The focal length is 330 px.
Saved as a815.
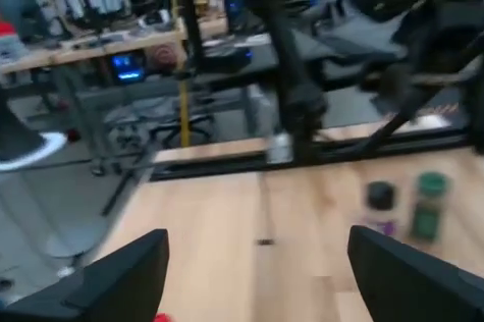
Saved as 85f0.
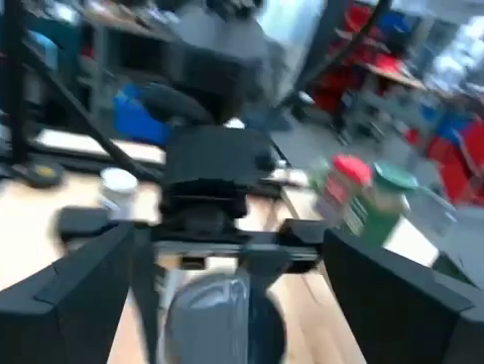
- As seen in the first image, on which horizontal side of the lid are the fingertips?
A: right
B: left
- B
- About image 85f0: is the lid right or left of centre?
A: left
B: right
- B
